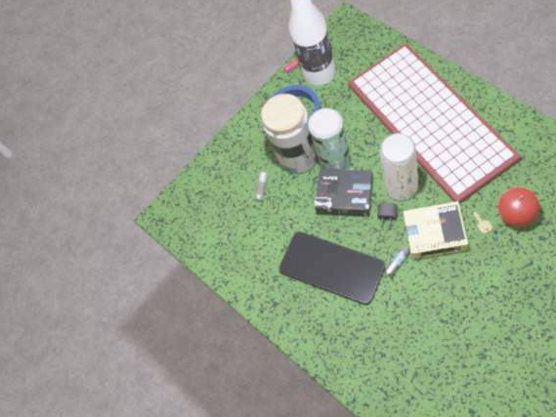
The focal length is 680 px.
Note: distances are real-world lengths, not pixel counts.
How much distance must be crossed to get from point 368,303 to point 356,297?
2.1 centimetres

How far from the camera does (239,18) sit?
2479 mm

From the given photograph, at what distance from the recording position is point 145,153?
232.2 centimetres

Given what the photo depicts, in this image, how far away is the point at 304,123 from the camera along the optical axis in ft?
3.456

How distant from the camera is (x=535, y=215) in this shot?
1.011 m

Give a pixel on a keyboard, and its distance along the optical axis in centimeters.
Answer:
[434,123], 113.2 centimeters

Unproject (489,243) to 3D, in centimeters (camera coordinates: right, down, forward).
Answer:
(32.8, 5.5, 104.6)

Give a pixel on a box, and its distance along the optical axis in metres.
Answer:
(344, 192), 1.100 metres

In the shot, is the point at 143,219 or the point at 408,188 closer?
the point at 408,188

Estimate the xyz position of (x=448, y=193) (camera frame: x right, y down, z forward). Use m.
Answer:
(0.273, -0.024, 1.084)

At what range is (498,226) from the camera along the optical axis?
1054mm

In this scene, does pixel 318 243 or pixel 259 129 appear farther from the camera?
pixel 259 129

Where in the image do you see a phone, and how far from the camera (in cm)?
(332, 268), 107.5 cm

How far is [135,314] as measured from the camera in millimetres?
2086

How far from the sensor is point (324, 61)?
1176mm

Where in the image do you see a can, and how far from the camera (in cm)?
(329, 139), 103.7 cm

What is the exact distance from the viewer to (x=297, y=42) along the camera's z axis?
113.0 cm

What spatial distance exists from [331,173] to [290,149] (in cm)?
8.4

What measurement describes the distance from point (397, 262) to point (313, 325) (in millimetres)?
164

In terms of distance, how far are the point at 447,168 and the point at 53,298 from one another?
4.930 ft
